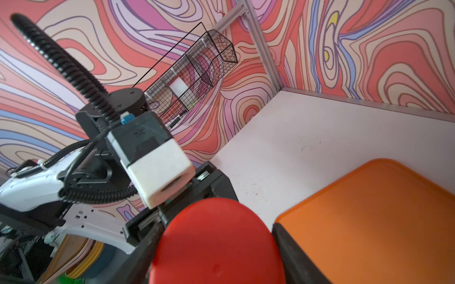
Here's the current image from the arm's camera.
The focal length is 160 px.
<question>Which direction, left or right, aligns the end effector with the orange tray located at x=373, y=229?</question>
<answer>Right!</answer>
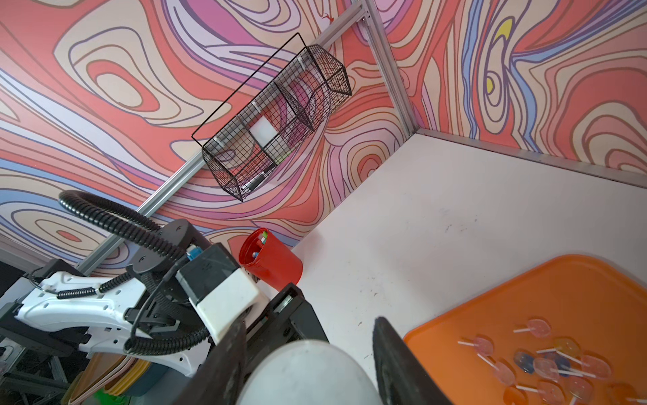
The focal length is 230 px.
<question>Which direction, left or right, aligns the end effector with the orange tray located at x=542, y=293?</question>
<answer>Right!</answer>
